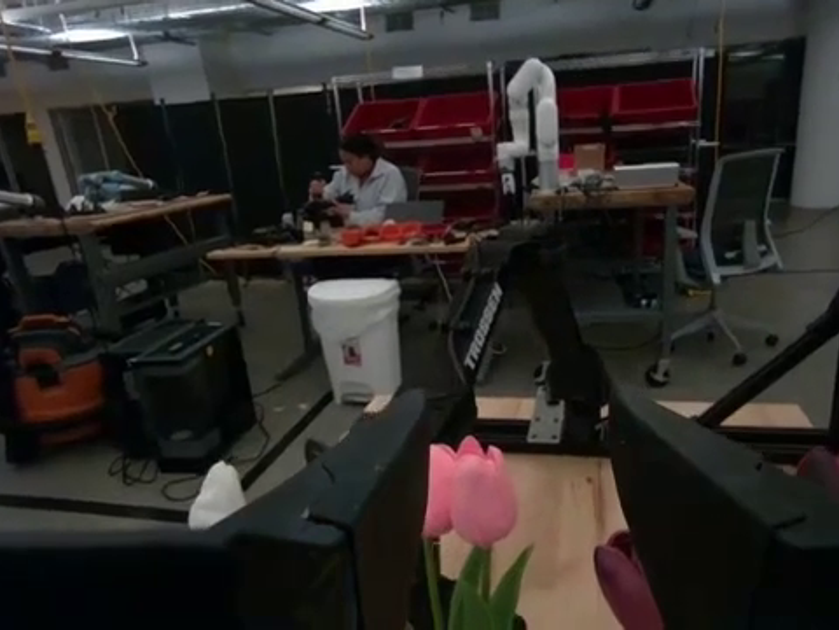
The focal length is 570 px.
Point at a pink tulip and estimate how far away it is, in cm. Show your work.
Pixel: (485, 504)
Edges: (484, 450), (484, 548)
Size in pixels = 548 - 450 = 98 px
Real size ~ 4.5 cm
Depth = focal length * real size / size in pixels = 570 * 4.5 / 98 = 26.2 cm
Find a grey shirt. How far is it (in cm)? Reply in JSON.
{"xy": [380, 191], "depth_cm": 343.8}
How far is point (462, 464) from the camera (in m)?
0.26
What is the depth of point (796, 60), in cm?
494.4
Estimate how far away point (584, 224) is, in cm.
362.9
